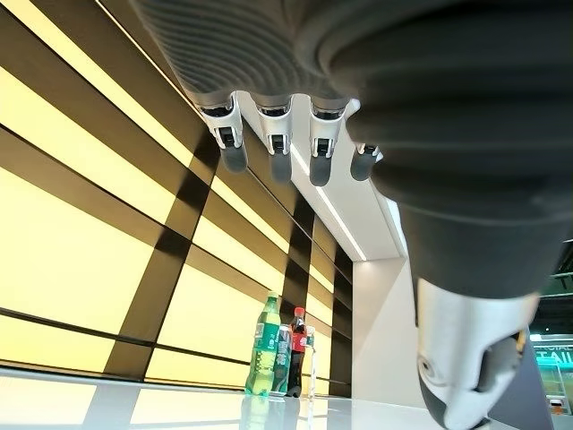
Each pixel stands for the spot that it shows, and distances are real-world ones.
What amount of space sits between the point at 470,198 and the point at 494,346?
0.229 feet

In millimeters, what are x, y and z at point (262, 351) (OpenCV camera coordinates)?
(-70, 283, 659)

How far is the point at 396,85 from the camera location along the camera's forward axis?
2.35 inches

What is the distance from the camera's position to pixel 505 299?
0.268 feet

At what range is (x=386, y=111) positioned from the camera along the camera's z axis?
6.4 cm

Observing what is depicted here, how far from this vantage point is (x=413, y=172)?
69mm

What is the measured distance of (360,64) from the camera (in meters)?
0.06

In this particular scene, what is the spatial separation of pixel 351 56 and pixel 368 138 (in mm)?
19

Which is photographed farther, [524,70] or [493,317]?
[493,317]

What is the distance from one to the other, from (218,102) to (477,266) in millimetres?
109

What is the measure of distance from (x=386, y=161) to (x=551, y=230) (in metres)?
0.04

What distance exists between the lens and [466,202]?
6.2cm

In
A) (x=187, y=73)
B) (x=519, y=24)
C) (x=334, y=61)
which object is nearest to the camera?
(x=519, y=24)

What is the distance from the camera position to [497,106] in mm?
52

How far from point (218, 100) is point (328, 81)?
4.8cm

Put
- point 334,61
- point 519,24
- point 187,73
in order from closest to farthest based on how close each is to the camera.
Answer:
point 519,24
point 334,61
point 187,73

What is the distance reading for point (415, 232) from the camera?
0.268 feet

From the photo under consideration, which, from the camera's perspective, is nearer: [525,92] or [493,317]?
[525,92]

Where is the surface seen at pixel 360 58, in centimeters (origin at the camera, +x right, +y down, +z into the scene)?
(1.4, -3.7, 6.0)

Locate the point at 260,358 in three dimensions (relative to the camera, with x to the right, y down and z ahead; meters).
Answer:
(-0.074, 0.296, 0.651)

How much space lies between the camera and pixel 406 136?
62 mm

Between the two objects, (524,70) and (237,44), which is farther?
(237,44)
